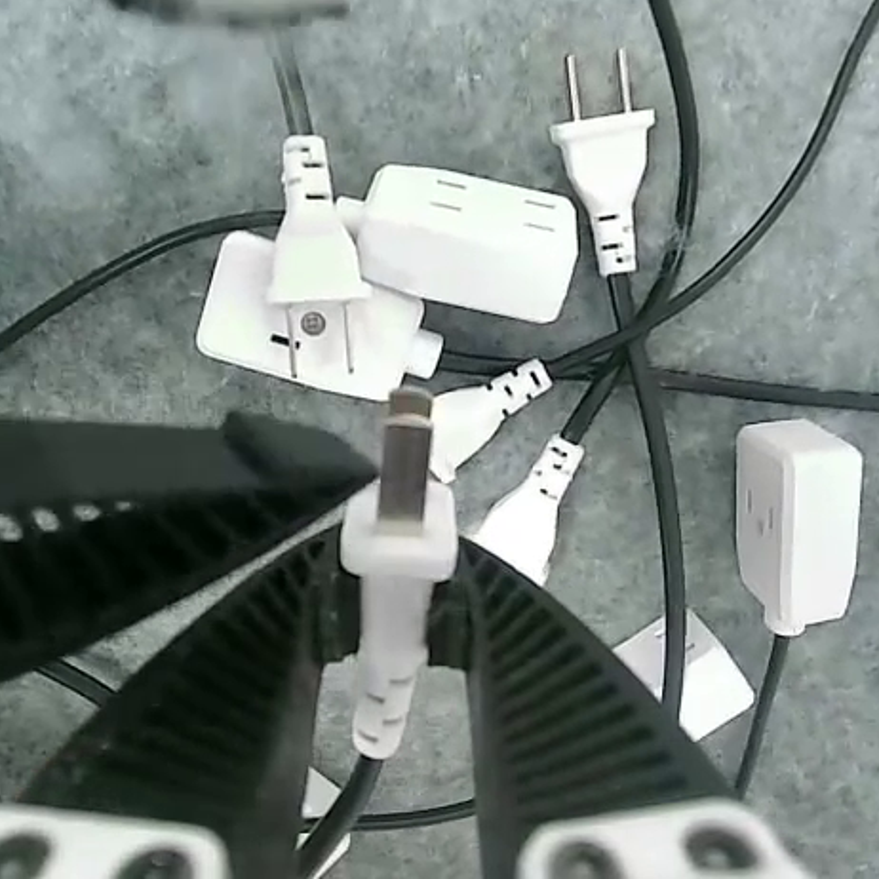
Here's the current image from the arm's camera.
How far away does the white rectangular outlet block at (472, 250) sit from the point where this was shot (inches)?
7.5

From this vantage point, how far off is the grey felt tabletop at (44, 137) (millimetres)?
207

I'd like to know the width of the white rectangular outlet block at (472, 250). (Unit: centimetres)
3.2

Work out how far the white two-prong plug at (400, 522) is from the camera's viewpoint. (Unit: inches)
4.9

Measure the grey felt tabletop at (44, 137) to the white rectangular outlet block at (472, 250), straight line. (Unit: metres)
0.108

